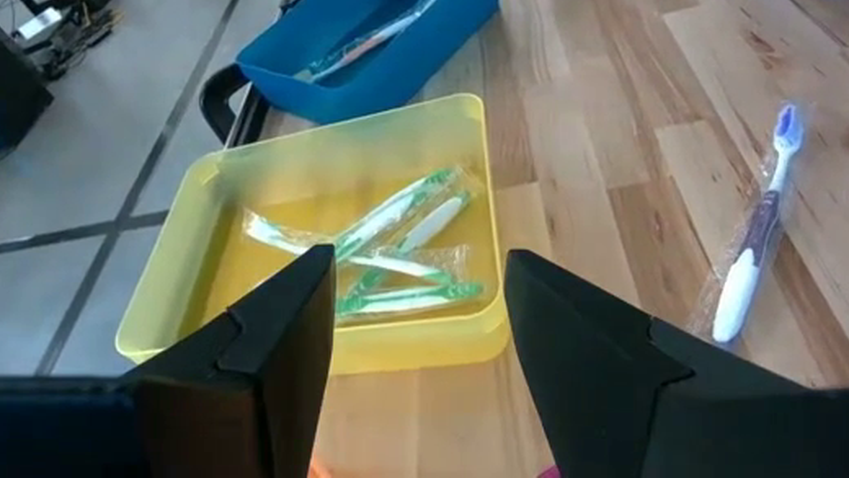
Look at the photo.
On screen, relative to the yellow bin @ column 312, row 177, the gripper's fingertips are lower.
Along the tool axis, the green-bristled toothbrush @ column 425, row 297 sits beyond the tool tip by 20.5 cm.
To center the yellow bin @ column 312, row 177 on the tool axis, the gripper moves 6.6 cm to the left and 9.3 cm down.
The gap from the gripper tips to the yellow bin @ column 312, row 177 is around 36.0 cm.
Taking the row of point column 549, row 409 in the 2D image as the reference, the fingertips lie above it.
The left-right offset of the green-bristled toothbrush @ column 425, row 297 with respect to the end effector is 2.2 cm to the right.
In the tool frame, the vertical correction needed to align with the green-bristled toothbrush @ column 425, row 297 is 13.0 cm down.
